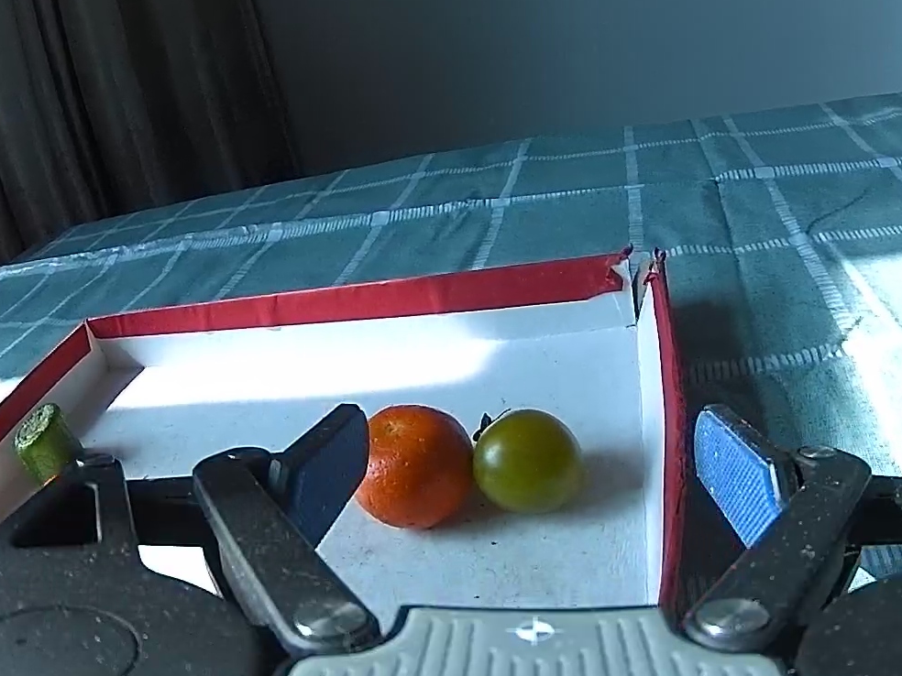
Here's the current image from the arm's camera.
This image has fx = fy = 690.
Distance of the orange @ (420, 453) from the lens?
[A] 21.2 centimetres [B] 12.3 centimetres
A
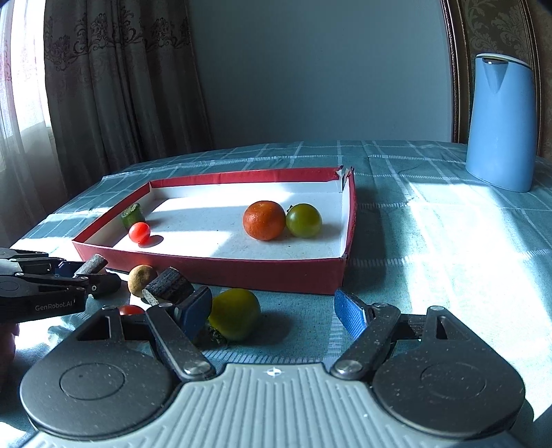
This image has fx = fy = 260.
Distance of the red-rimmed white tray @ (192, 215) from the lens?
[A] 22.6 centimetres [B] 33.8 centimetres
B
